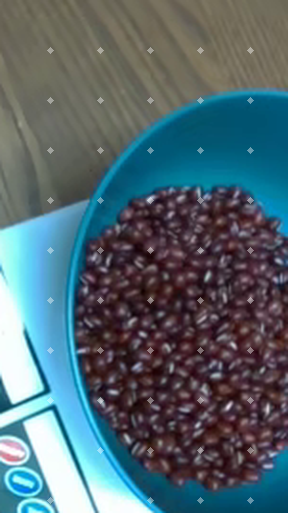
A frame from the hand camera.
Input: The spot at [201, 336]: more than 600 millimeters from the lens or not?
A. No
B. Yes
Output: A.
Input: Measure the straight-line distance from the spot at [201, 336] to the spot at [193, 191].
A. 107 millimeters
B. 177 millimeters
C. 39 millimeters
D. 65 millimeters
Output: D.
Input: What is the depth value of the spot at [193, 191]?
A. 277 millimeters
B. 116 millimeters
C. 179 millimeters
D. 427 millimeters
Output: A.
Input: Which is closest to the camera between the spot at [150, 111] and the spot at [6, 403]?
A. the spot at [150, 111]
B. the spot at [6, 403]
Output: B.
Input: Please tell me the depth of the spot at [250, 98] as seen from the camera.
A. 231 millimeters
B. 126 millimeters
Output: A.
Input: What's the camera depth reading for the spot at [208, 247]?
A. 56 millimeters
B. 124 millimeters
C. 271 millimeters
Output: C.
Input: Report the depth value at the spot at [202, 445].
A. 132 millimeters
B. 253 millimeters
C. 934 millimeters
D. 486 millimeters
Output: B.
